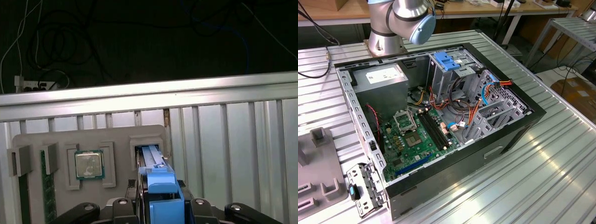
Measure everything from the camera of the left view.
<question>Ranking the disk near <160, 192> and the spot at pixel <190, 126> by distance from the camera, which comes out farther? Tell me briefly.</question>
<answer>The spot at pixel <190, 126>, by depth.</answer>
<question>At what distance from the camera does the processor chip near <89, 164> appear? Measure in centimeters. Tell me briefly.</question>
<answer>Maybe 25.0cm.</answer>
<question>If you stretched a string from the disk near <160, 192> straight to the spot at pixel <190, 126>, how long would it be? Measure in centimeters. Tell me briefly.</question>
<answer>The distance is about 16.6cm.</answer>
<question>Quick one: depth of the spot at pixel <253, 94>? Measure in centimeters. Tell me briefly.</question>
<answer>It's roughly 27.7cm from the lens.</answer>
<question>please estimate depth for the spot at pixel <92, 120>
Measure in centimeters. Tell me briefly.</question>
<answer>The camera is 27.0cm from the spot at pixel <92, 120>.</answer>
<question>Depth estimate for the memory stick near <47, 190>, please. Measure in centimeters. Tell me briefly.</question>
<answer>It's roughly 24.3cm from the lens.</answer>
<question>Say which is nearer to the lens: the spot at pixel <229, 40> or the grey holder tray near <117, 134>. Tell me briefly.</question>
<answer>It looks like the grey holder tray near <117, 134> is nearer.</answer>
